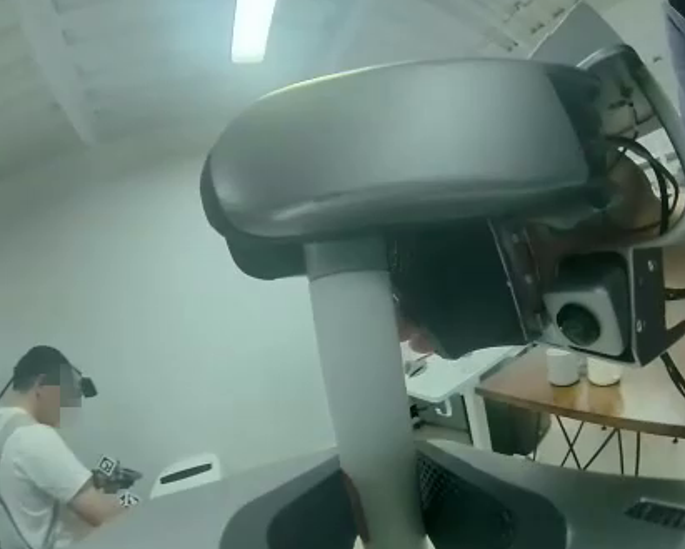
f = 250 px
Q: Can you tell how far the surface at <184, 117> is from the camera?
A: Close to 70.0 in.
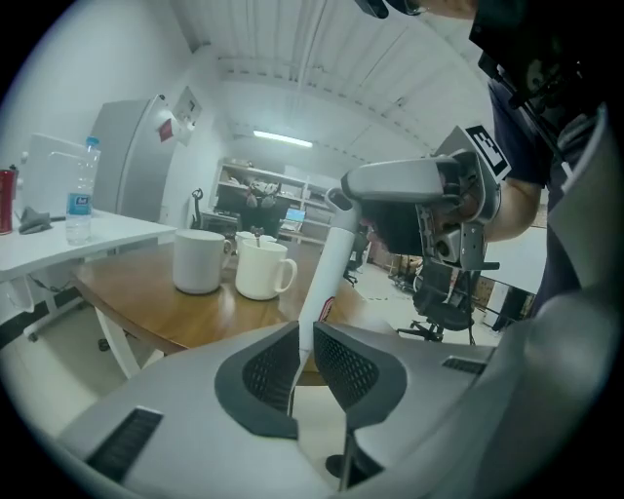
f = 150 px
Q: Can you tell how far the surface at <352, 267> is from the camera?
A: Close to 113.9 in.
